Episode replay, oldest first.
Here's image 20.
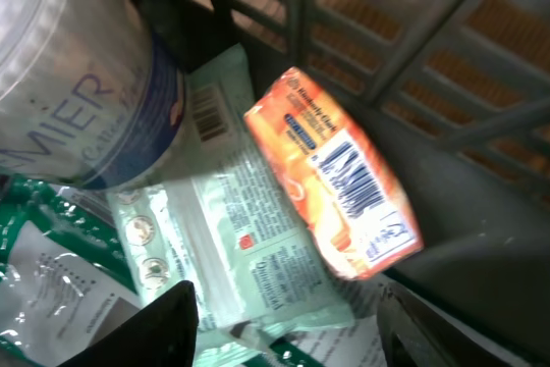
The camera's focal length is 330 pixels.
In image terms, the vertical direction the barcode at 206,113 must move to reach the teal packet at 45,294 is down.
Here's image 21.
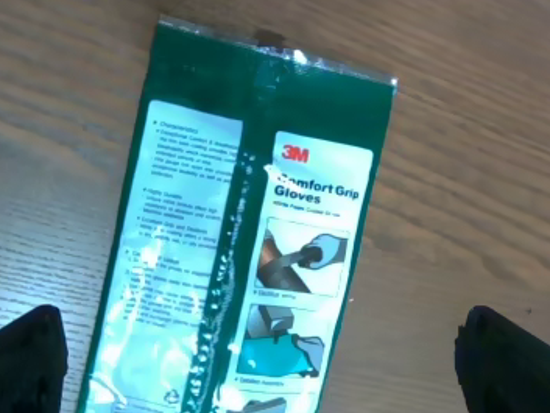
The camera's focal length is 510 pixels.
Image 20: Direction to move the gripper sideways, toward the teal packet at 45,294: left.
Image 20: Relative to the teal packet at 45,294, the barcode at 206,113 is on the right in the image.
